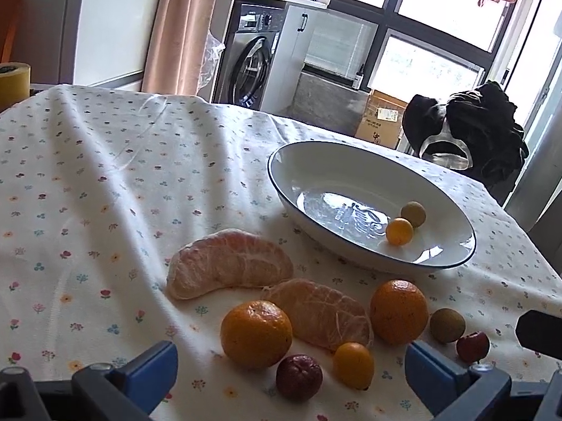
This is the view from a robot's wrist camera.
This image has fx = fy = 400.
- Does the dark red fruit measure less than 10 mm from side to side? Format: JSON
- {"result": false}
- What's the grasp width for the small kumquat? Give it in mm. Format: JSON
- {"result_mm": 25}
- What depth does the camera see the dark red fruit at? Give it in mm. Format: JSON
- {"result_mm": 204}
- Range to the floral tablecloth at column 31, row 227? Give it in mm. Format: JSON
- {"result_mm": 247}
